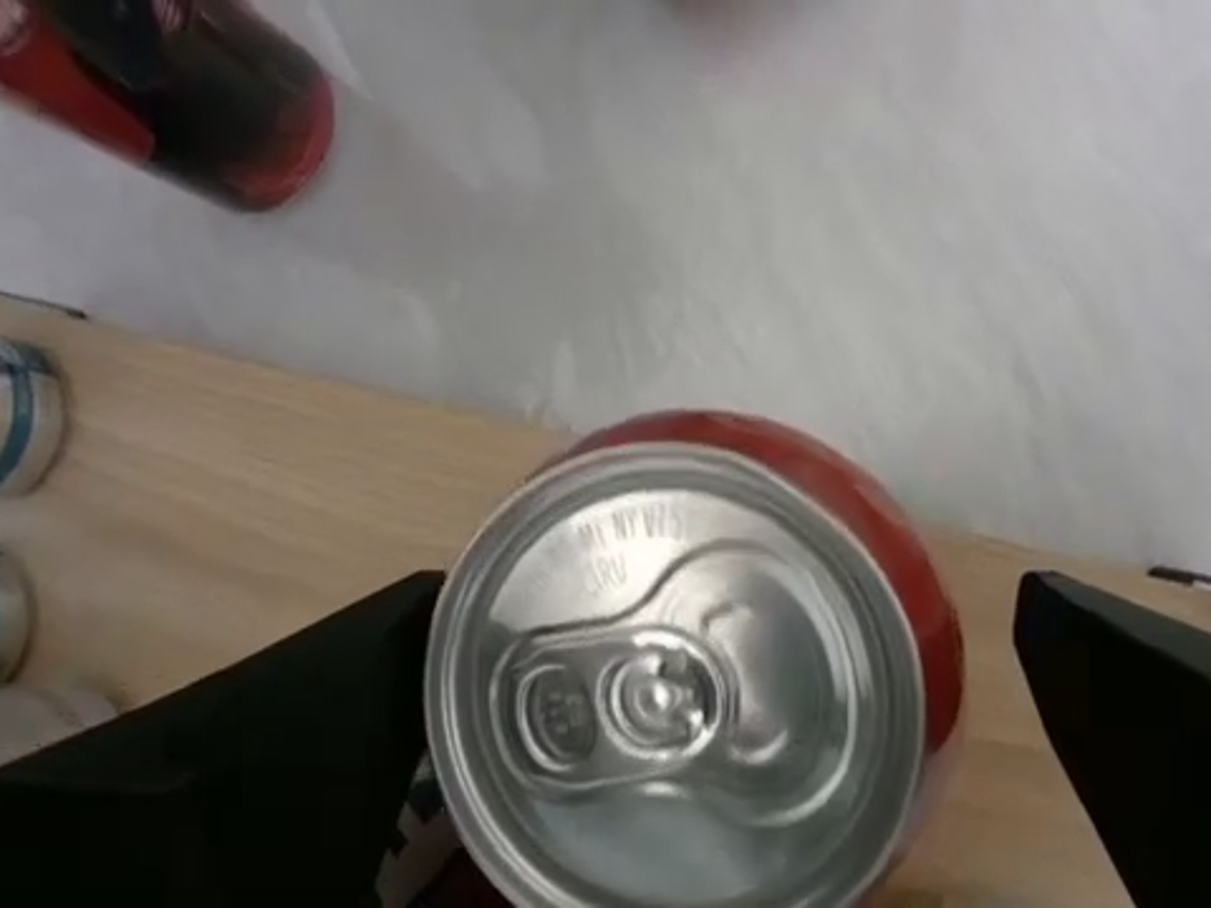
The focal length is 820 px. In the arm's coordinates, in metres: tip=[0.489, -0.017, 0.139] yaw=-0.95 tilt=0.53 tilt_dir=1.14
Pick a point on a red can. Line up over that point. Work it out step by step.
Red can: at (684, 669)
Going straight down, the gripper lands at: (728, 604)
Gap right in the image ≈ 0.002 m
Gap up in the image ≈ -0.004 m
Image right, in the arm's axes = (cos(yaw), sin(yaw)) = (cos(-0.95), sin(-0.95)) = (0.582, -0.813)
Image up, in the arm's axes = (-sin(yaw), cos(yaw)) = (0.813, 0.582)
Move = gap right × image right + gap up × image up = 0.002 × (0.582, -0.813) + (-0.004) × (0.813, 0.582) = (-0.002, -0.004) m
Goal = tip + move = (0.489, -0.017) + (-0.002, -0.004) = (0.487, -0.021) m
Length of the move = √((-0.002)² + (-0.004)²) = 0.004 m
Lined up before moving (within 0.02 m)? 0.004 < 0.02, so yes
